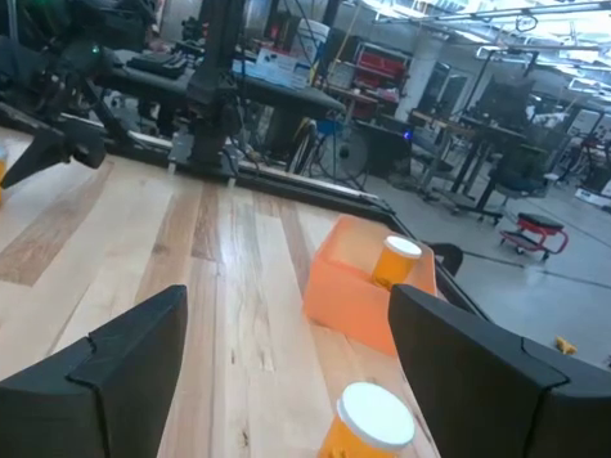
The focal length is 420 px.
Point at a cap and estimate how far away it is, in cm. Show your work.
Pixel: (398, 243)
Endpoints: (386, 238), (421, 255)
Apparent size = √((421 - 386)² + (255 - 238)²) = 39 px
True size ≈ 4.7 cm
Distance from the camera = focal length × true size / apparent size = 420 × 4.7 / 39 = 50.6 cm
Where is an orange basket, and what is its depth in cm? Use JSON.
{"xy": [344, 299], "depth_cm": 42.4}
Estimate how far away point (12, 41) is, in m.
0.410
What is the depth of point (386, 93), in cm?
414.7
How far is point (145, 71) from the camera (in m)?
1.236
